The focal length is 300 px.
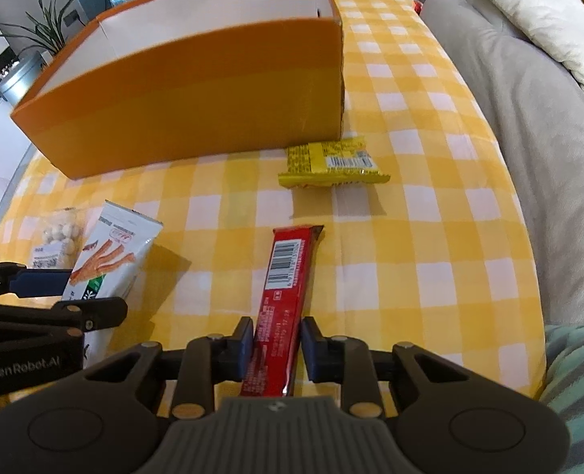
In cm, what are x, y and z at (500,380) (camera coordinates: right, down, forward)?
(14.1, 9.2, 14.9)

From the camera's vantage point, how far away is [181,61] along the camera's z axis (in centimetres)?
16.5

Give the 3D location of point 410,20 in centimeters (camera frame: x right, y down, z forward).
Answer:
(19.4, -35.4, 37.0)

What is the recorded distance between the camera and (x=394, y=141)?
242 mm

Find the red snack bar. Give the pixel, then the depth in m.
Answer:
(283, 288), 0.151 m

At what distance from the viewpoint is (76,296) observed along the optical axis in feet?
0.528

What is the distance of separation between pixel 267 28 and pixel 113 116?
0.140 metres

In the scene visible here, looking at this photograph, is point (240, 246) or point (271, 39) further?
point (240, 246)

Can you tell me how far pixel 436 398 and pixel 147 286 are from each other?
0.666 feet

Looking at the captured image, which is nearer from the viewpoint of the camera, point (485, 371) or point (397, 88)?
point (485, 371)

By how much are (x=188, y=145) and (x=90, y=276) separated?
135 millimetres

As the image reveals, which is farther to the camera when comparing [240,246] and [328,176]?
[240,246]

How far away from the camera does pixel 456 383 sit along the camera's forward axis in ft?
0.199

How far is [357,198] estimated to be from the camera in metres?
0.219

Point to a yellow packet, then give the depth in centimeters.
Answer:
(331, 165), 19.1 centimeters

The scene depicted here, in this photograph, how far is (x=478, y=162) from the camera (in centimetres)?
22.7

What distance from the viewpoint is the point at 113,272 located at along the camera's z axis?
0.536 ft

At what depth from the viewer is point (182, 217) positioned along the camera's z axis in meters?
0.227

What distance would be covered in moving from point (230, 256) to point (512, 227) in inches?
8.78
